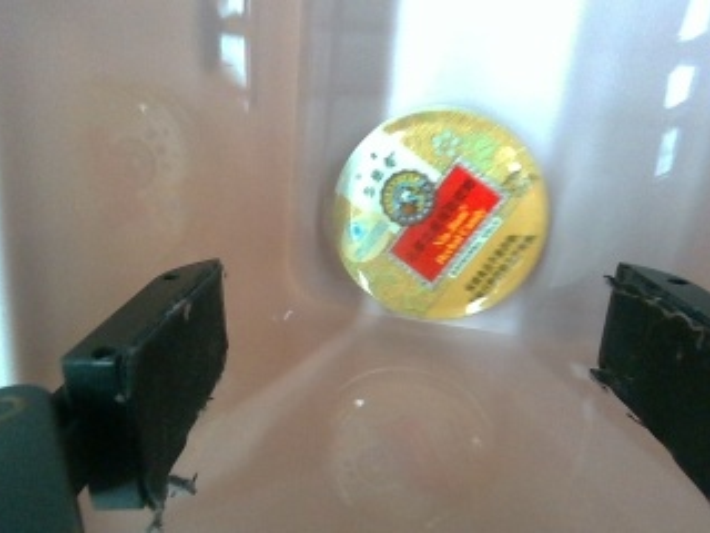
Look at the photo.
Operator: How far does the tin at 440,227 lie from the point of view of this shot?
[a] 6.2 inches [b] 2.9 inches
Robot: [a] 6.2 inches
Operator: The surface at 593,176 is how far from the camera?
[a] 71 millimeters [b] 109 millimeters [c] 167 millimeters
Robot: [c] 167 millimeters
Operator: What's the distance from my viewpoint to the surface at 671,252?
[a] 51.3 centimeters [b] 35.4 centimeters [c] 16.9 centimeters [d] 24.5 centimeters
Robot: [c] 16.9 centimeters
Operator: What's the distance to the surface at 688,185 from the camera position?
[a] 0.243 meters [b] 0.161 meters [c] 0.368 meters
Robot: [b] 0.161 meters
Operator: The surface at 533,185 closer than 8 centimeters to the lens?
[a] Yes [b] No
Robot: [b] No
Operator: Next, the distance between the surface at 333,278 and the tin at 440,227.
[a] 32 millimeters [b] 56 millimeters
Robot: [b] 56 millimeters
